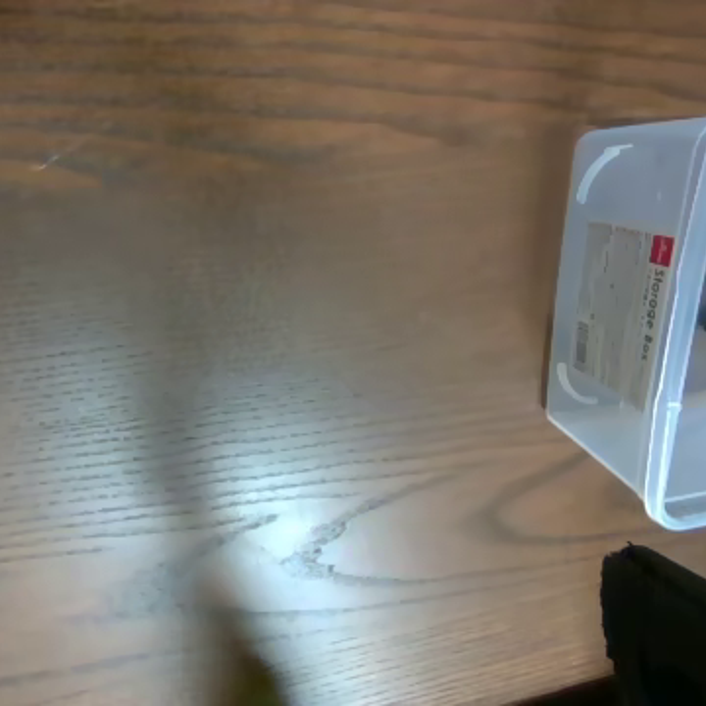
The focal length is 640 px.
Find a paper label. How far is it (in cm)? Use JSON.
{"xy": [624, 297], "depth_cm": 28.9}
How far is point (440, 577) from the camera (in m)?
0.396
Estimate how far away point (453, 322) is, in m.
0.342
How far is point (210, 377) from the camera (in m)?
0.317
